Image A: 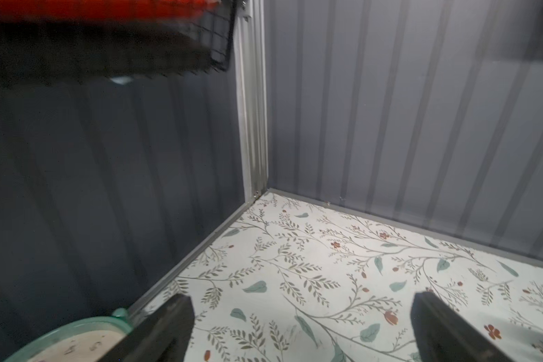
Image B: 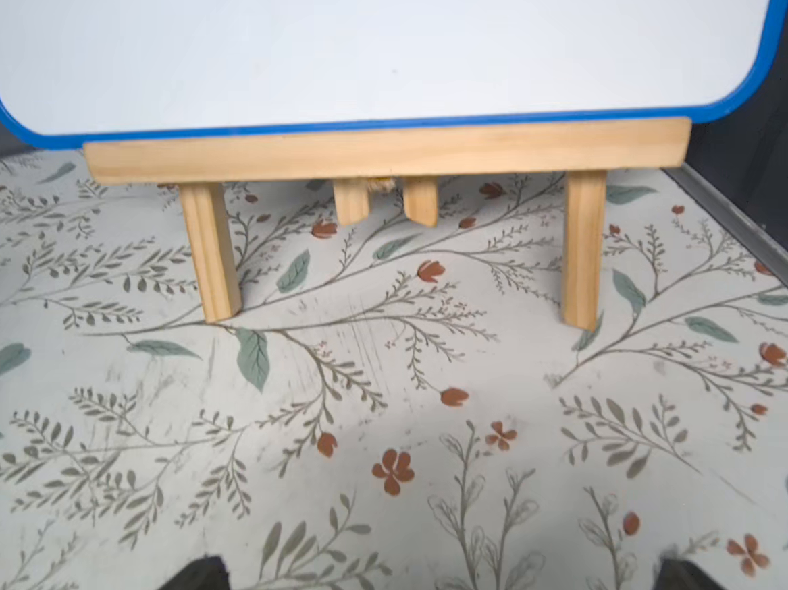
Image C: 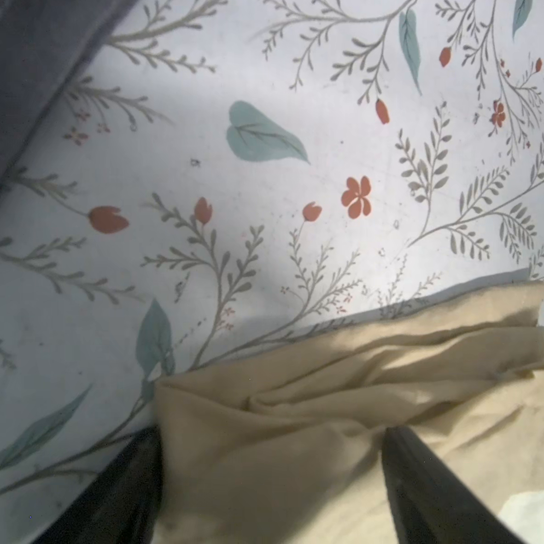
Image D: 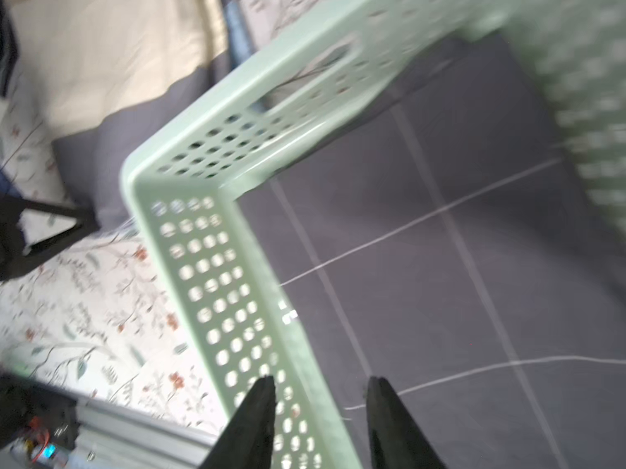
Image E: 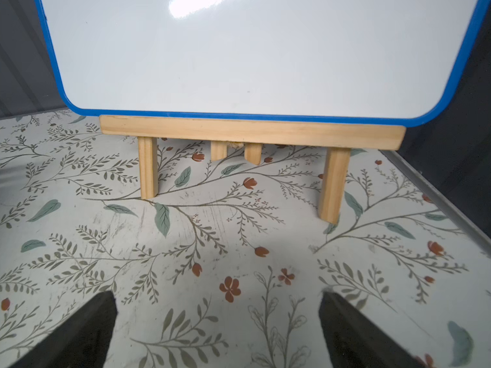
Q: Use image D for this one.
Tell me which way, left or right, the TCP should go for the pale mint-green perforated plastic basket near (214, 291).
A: left
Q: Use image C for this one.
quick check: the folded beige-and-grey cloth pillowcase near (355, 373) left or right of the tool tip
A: right
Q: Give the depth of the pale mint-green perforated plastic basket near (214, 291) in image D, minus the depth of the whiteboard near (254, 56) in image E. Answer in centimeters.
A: 6.5 cm
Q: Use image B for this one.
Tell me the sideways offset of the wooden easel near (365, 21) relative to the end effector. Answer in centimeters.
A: 2.7 cm to the left
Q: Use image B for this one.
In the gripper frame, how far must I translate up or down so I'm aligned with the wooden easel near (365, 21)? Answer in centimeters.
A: 10.4 cm up
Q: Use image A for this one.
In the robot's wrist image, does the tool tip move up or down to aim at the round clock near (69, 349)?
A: down
